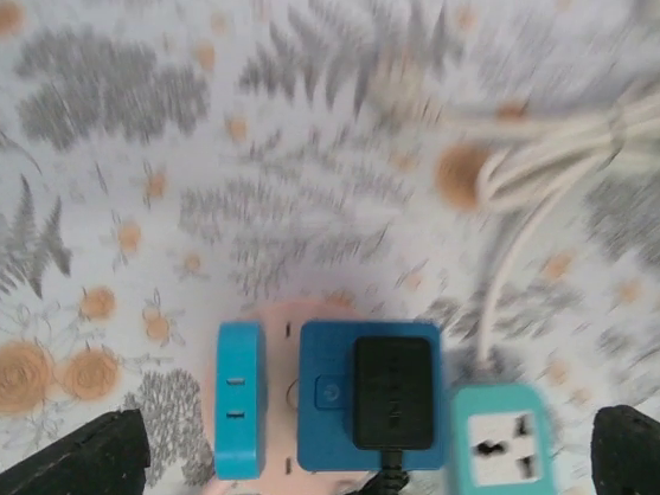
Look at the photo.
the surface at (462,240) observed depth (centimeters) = 31
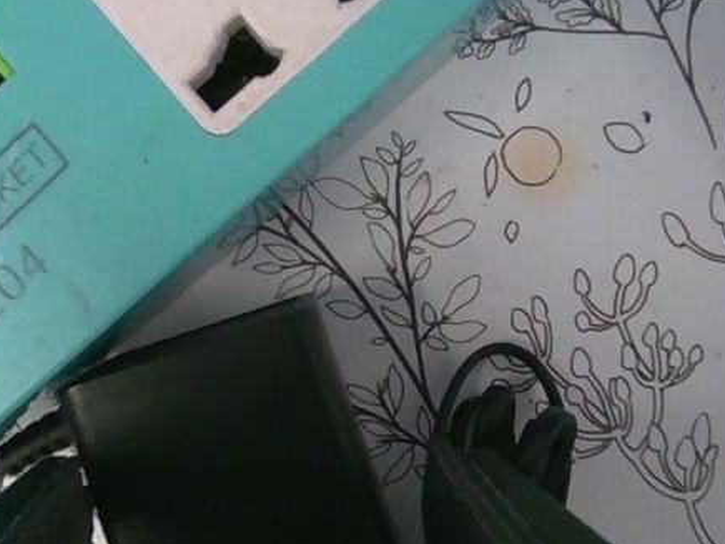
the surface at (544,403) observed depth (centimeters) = 11
